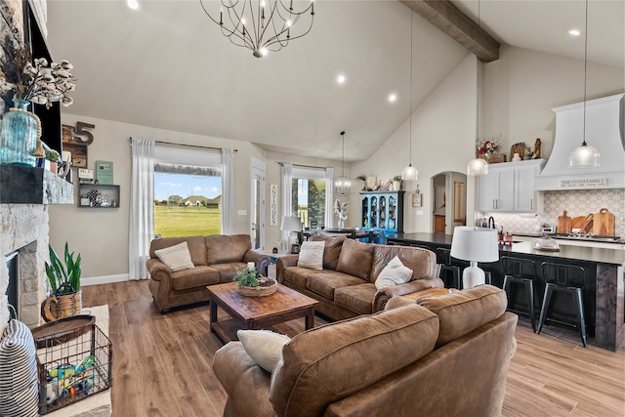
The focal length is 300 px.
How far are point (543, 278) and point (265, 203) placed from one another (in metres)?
5.78

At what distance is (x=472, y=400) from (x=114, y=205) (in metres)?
5.70

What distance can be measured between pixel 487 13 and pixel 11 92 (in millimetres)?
5967

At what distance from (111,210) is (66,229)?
2.24 ft

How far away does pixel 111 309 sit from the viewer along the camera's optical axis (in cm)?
395

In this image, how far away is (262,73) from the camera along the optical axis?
5.23 metres

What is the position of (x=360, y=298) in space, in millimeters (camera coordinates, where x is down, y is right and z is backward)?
(935, 503, -3135)

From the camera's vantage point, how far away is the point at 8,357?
1.37m

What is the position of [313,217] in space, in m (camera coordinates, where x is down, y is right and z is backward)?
(0.26, 0.04, -8.85)

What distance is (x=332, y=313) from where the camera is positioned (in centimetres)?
350

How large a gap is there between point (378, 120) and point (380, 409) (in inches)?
282

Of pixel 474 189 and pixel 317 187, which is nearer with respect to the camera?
pixel 474 189

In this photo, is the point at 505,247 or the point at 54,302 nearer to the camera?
the point at 54,302

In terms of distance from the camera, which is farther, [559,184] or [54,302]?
[559,184]

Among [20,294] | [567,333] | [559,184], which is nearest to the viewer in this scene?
[20,294]

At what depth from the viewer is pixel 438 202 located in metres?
8.74

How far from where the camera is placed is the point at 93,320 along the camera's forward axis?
7.54 ft

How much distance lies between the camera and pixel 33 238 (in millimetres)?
2195

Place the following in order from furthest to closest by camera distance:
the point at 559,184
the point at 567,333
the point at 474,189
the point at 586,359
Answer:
1. the point at 474,189
2. the point at 559,184
3. the point at 567,333
4. the point at 586,359

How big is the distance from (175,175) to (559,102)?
7396 mm

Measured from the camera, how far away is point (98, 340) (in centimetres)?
257

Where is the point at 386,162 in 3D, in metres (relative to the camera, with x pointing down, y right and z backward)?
(-1.27, 2.04, -8.32)

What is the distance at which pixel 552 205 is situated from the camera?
5703 millimetres
